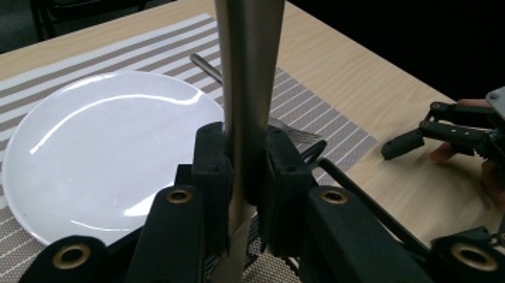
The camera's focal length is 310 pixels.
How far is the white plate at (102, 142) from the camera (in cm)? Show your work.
Real size ≈ 19.0 cm
Edges: (33, 235), (157, 75)
Size in pixels = √((157 − 33)² + (235 − 75)²) = 202 px
Distance from the camera = focal length × real size ÷ size in pixels = 310 × 19.0 ÷ 202 = 29.2 cm
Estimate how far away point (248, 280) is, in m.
0.229
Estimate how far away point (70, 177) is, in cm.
26.1
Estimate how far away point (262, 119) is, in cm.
8.0
